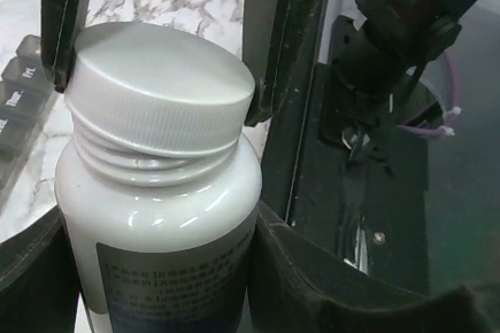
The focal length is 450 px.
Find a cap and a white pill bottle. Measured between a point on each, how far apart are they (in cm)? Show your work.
Cap: at (160, 91), depth: about 7.9 cm
White pill bottle: at (160, 169), depth: about 8.7 cm
Offset across the image: about 1.4 cm
Depth offset = 8.7 - 7.9 = 0.8 cm
Total distance = sqrt(offset across the image^2 + depth offset^2) = sqrt(1.4^2 + 0.8^2) = 1.6 cm
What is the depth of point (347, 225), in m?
0.381
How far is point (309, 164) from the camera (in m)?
0.410
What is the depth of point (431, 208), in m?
0.410
